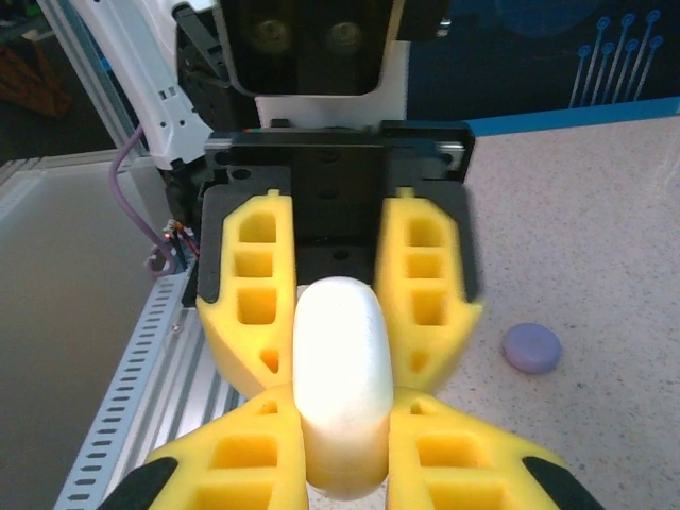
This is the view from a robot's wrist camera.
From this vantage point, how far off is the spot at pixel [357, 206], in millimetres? 151
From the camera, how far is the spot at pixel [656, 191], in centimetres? 53.6
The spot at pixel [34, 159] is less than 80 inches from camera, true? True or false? True.
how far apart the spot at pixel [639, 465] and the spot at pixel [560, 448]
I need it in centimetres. 5.4
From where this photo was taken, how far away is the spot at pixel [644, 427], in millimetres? 330
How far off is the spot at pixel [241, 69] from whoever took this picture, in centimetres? 11.0
